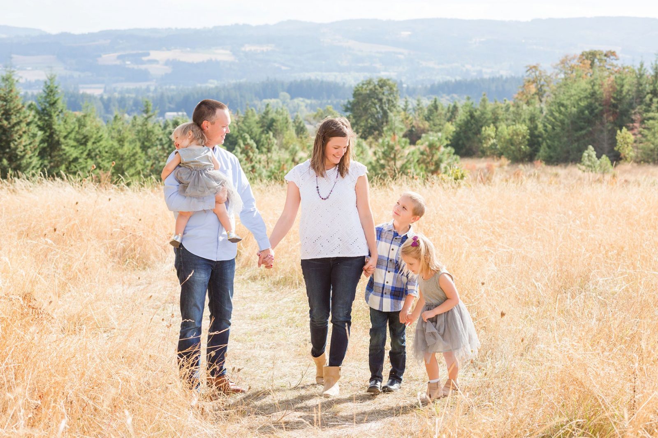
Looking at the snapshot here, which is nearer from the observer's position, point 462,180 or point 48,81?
point 462,180

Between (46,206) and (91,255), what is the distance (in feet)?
5.85

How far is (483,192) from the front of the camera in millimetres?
7449

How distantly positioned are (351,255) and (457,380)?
0.91 m

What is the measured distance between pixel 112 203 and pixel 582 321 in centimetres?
567

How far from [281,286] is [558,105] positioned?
41.2 m

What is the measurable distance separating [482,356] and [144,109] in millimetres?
54830

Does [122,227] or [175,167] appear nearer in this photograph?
[175,167]

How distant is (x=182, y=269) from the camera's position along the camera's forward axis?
9.53ft

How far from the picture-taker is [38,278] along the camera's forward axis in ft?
12.2

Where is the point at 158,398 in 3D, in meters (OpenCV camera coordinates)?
(-0.76, 0.80, 2.48)

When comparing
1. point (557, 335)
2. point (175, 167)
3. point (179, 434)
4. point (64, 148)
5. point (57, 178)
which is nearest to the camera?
point (179, 434)

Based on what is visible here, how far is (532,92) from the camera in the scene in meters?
60.0

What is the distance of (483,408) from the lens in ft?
8.98

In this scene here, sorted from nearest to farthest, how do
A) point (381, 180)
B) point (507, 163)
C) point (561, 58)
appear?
point (381, 180) < point (507, 163) < point (561, 58)

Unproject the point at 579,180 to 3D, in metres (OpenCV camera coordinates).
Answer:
(4.14, -0.64, 9.20)

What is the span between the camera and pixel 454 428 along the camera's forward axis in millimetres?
2375

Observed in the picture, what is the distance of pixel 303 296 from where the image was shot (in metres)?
5.38

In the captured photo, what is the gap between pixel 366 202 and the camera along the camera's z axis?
322 cm

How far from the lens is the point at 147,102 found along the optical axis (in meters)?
53.0

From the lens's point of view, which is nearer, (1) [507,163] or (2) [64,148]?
(2) [64,148]

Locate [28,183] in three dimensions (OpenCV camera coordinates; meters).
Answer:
(-4.20, -0.50, 7.76)

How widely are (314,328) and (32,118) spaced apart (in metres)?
30.4
